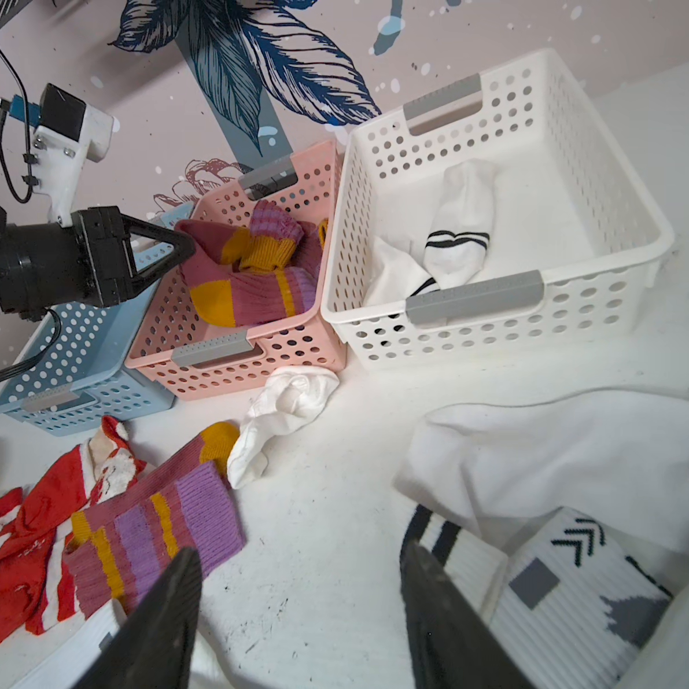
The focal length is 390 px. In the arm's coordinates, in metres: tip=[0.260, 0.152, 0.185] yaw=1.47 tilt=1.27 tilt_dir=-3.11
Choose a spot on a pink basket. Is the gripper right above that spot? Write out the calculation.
Pink basket: pixel (201, 360)
Where the gripper would land: (436, 671)
Gap right in the image ≈ -0.142 m
Gap up in the image ≈ 0.203 m
Image right, in the arm's axes = (cos(yaw), sin(yaw)) = (cos(1.47), sin(1.47)) = (0.101, 0.995)
Image up, in the arm's axes = (-sin(yaw), cos(yaw)) = (-0.995, 0.101)
Move = gap right · image right + gap up · image up = -0.142 · (0.101, 0.995) + 0.203 · (-0.995, 0.101) = (-0.216, -0.121) m
New position = tip + move = (0.260, 0.152) + (-0.216, -0.121) = (0.044, 0.031) m
Length of the move = √((-0.216)² + (-0.121)²) = 0.248 m
Lined up (within 0.02 m)? 0.248 ≥ 0.02, so no
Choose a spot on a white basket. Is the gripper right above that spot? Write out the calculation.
White basket: pixel (583, 235)
Where the gripper would land: (436, 671)
Gap right in the image ≈ 0.189 m
Gap up in the image ≈ 0.264 m
Image right, in the arm's axes = (cos(yaw), sin(yaw)) = (cos(1.47), sin(1.47)) = (0.101, 0.995)
Image up, in the arm's axes = (-sin(yaw), cos(yaw)) = (-0.995, 0.101)
Move = gap right · image right + gap up · image up = 0.189 · (0.101, 0.995) + 0.264 · (-0.995, 0.101) = (-0.244, 0.215) m
New position = tip + move = (0.260, 0.152) + (-0.244, 0.215) = (0.016, 0.367) m
Length of the move = √((-0.244)² + 0.215²) = 0.325 m
Lined up (within 0.02 m)? 0.325 ≥ 0.02, so no
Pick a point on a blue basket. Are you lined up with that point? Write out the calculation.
Blue basket: pixel (82, 386)
Where the gripper would land: (436, 671)
Gap right in the image ≈ -0.280 m
Gap up in the image ≈ 0.212 m
Image right, in the arm's axes = (cos(yaw), sin(yaw)) = (cos(1.47), sin(1.47)) = (0.101, 0.995)
Image up, in the arm's axes = (-sin(yaw), cos(yaw)) = (-0.995, 0.101)
Move = gap right · image right + gap up · image up = -0.280 · (0.101, 0.995) + 0.212 · (-0.995, 0.101) = (-0.239, -0.257) m
New position = tip + move = (0.260, 0.152) + (-0.239, -0.257) = (0.021, -0.105) m
Length of the move = √((-0.239)² + (-0.257)²) = 0.351 m
Lined up (within 0.02 m)? 0.351 ≥ 0.02, so no
